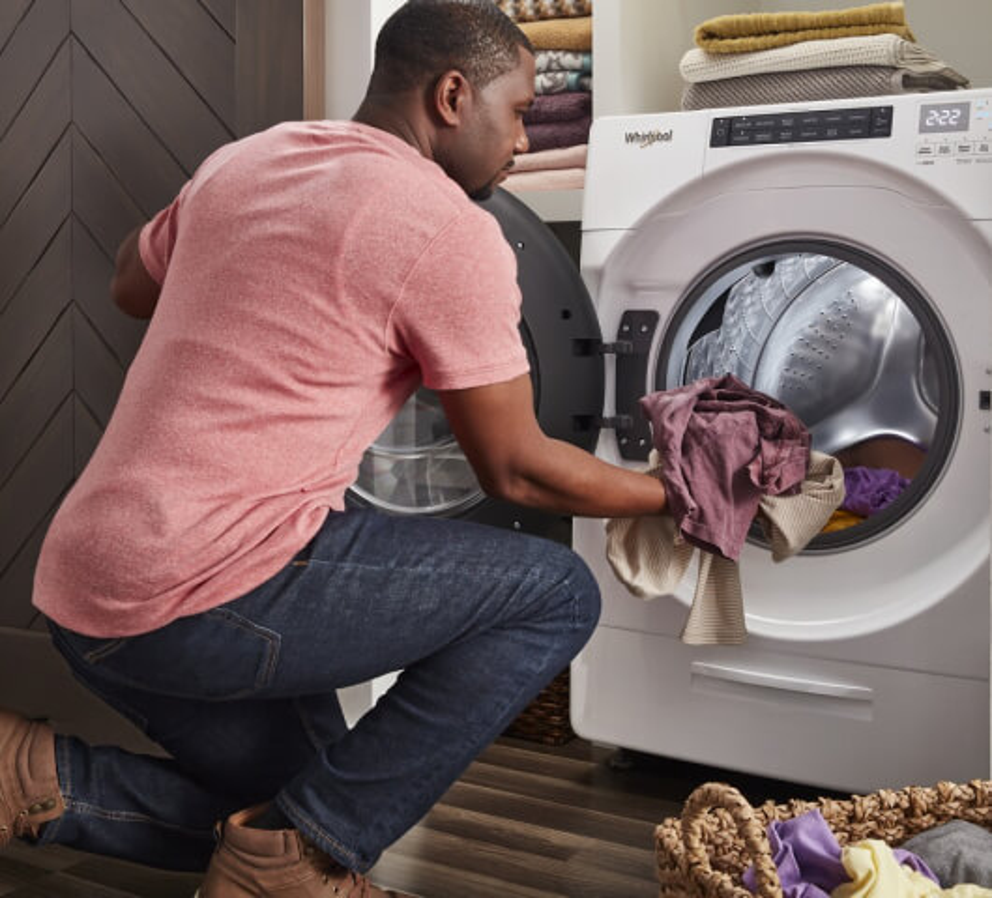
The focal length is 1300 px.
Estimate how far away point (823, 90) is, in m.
1.80
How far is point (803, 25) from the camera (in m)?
1.81
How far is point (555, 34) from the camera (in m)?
2.13
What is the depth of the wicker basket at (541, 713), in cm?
204.3
